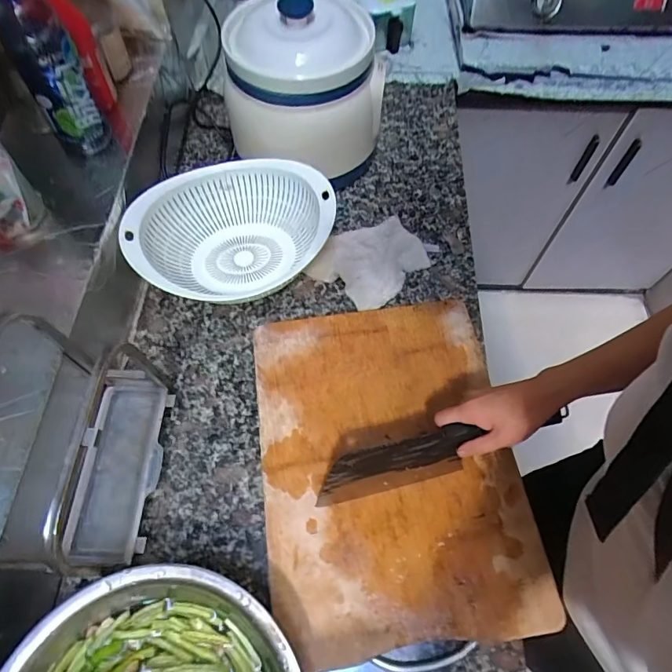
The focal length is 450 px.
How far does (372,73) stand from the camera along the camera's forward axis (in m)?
0.62

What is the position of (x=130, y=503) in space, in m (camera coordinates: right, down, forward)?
(-0.241, 0.196, 0.529)

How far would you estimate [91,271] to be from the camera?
1.715 ft

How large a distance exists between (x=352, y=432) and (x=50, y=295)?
0.38 metres

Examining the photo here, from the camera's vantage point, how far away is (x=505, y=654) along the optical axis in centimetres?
45.2

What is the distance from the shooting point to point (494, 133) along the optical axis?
0.93 metres

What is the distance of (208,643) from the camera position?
0.43 metres

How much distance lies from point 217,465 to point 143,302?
0.26 m

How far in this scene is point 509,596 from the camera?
0.46m

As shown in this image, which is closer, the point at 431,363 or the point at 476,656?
the point at 476,656

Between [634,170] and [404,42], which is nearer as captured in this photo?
[404,42]

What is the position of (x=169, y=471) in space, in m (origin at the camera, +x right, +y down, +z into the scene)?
(-0.199, 0.162, 0.541)

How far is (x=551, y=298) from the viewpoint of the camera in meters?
1.49

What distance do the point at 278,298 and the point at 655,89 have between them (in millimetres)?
848

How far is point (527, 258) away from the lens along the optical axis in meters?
1.33

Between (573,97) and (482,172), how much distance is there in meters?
0.21

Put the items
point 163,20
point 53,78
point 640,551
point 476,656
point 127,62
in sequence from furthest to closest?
point 163,20, point 127,62, point 53,78, point 476,656, point 640,551

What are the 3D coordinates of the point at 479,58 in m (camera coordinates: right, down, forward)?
(0.283, -0.548, 0.891)

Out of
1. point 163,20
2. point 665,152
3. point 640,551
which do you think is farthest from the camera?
point 665,152

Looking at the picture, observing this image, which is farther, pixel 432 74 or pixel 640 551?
pixel 432 74

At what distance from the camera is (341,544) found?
0.48 m

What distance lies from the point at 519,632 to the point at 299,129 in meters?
0.67

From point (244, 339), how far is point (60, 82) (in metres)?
0.36
